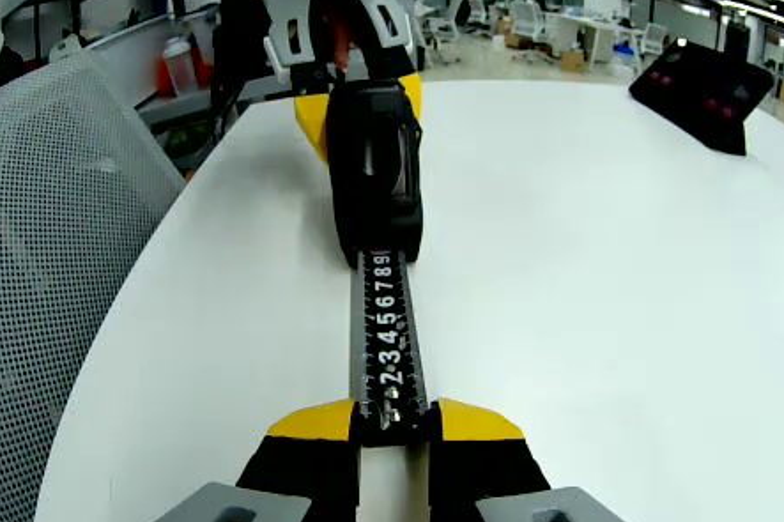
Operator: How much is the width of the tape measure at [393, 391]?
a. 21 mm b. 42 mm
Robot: a
